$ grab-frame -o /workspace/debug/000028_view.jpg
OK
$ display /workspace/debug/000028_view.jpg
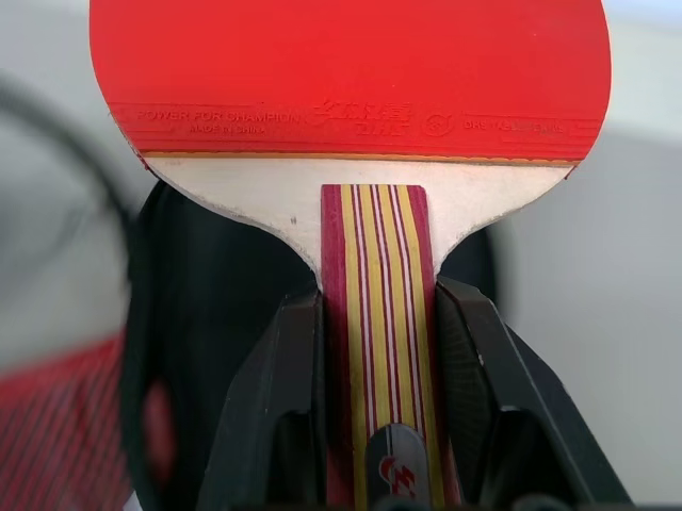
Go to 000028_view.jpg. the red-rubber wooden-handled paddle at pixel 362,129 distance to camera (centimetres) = 10.5
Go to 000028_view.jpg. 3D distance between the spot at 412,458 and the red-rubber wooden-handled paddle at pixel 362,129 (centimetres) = 7.5
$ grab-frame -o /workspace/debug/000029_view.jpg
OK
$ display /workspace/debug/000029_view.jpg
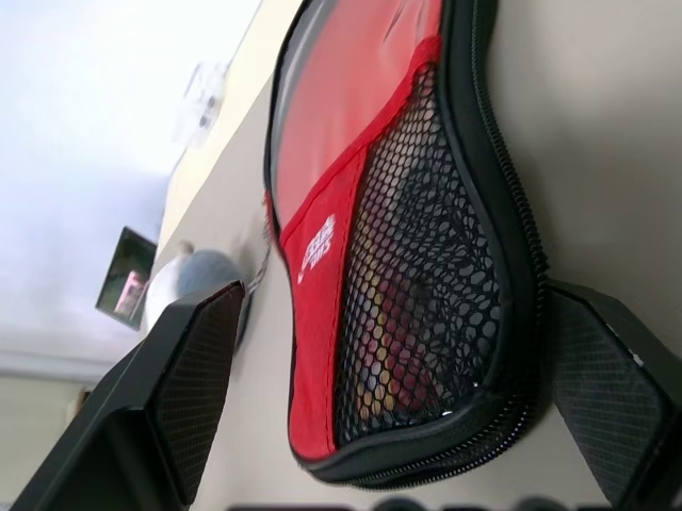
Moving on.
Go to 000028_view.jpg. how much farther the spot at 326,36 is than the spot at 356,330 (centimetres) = 2.4
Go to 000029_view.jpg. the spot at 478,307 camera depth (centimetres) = 8.7
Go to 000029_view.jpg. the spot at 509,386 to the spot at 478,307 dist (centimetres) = 1.6
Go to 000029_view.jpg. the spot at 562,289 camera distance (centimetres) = 8.1
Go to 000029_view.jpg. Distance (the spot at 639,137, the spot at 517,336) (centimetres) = 6.1
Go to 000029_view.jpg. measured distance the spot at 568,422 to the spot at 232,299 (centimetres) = 7.4
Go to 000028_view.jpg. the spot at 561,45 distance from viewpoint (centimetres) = 11.2
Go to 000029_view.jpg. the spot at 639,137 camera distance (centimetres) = 10.0
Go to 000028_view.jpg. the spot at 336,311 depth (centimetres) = 8.3
